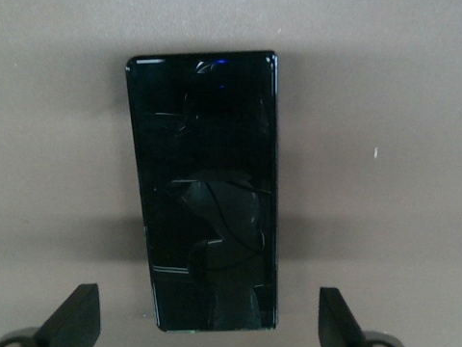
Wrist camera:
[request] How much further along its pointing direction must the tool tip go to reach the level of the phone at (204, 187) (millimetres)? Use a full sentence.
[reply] Measured along the approach axis, the fingertips are short of the phone at (204, 187) by 27 millimetres.
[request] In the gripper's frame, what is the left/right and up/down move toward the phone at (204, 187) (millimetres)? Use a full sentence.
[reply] Move the gripper 5 millimetres to the left and 43 millimetres up.
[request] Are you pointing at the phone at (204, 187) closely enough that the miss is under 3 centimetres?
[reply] No
